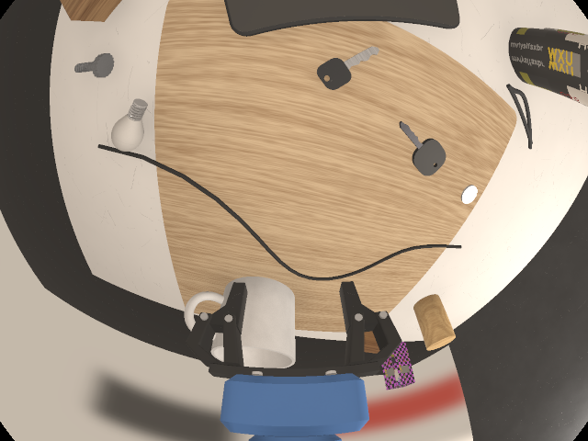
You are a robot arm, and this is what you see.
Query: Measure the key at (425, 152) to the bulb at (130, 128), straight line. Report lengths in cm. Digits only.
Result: 21.3
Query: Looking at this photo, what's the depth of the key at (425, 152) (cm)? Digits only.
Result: 14.1
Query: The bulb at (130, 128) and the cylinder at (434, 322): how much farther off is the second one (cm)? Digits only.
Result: 12.5
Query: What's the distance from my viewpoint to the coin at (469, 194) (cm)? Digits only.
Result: 16.2
